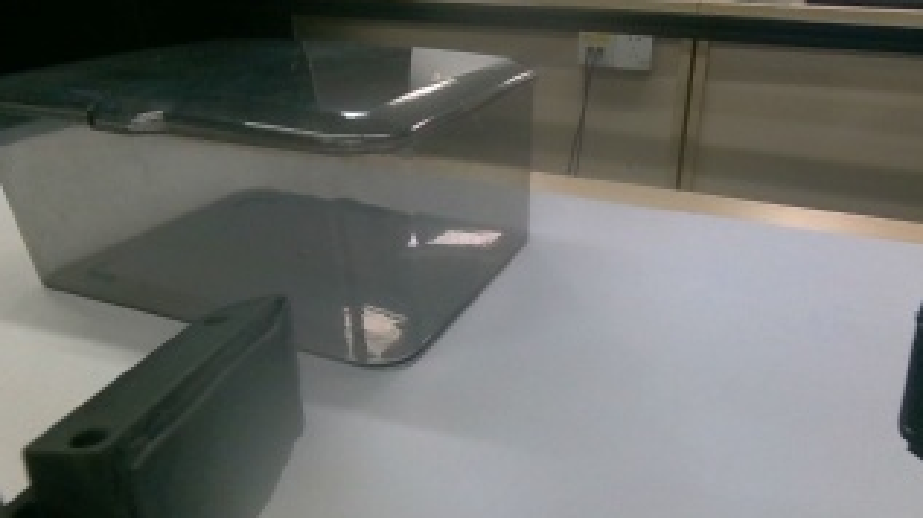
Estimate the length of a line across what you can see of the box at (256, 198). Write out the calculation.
Real size: about 26.0 cm
Endpoints: (3, 187), (529, 211)
Apparent size = sqrt((529 - 3)^2 + (211 - 187)^2) = 527 px
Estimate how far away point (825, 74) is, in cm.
136.9
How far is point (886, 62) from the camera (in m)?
1.317
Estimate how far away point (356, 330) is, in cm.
26.3
